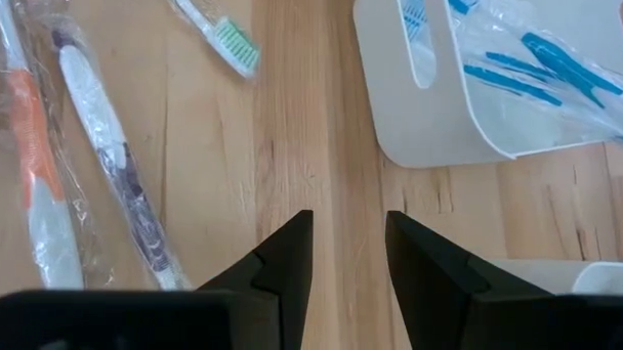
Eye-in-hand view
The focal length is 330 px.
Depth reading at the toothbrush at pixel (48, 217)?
13.9 cm
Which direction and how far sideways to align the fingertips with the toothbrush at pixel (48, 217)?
12.5 cm left
